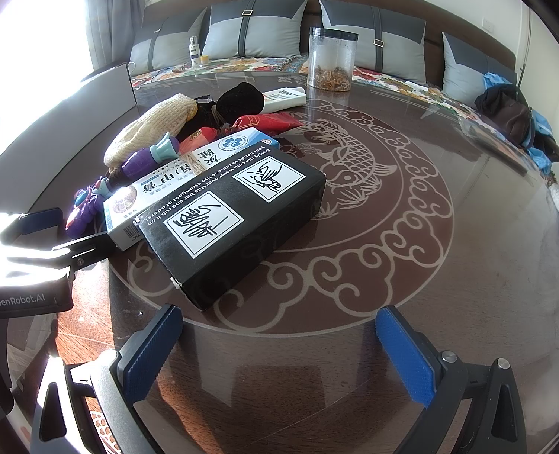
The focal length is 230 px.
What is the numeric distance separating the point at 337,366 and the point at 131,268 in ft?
0.451

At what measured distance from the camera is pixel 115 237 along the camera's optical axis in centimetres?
12.3

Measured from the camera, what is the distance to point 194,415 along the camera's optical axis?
0.076 metres

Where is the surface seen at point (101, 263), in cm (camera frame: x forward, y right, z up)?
(12.9, -13.0, -2.4)

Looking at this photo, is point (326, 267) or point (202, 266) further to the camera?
point (326, 267)

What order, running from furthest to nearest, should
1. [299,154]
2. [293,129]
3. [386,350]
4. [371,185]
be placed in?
1. [293,129]
2. [299,154]
3. [371,185]
4. [386,350]

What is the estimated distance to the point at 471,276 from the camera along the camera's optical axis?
12.2cm

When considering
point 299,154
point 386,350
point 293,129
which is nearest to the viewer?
point 386,350

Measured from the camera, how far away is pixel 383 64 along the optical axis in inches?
32.15

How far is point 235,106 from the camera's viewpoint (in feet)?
0.693

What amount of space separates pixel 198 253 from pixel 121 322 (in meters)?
0.073

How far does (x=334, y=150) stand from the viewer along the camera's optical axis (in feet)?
0.688

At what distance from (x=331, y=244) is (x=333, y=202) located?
3.7cm

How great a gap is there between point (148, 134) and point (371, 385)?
240 millimetres

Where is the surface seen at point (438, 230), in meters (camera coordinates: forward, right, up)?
(0.149, 0.125, -0.001)

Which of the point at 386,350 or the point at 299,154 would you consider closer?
the point at 386,350

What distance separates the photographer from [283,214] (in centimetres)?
11.8

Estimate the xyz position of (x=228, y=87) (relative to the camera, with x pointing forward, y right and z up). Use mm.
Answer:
(356, -92, 256)

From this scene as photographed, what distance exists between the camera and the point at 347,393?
8.5 cm

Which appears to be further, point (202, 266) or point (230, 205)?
point (230, 205)

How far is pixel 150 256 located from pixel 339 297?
0.120m

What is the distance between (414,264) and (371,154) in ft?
0.412

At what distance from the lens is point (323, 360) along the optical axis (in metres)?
0.097
